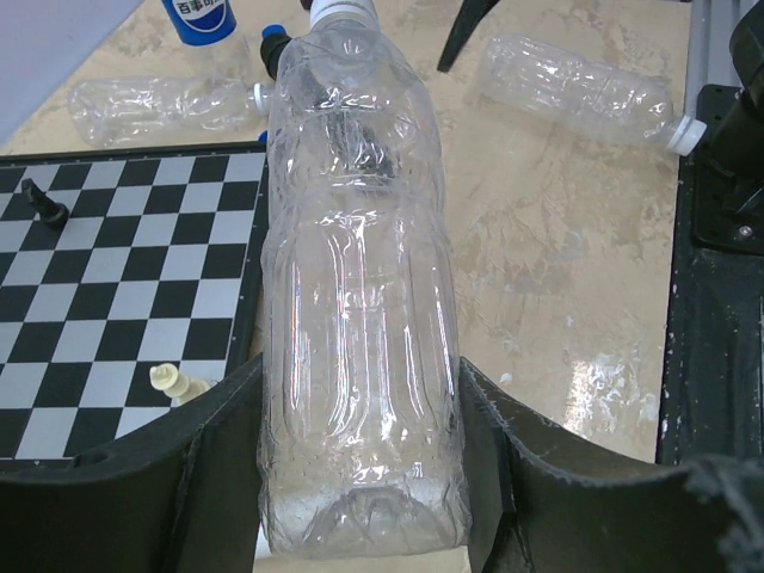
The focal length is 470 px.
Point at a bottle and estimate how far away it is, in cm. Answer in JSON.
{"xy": [362, 441], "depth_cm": 11.3}
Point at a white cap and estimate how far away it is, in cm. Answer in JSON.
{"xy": [690, 130], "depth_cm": 39.8}
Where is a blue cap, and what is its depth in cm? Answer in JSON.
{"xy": [275, 29], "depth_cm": 51.6}
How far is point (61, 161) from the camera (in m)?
0.469
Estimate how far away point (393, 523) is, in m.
0.109
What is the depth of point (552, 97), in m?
0.452
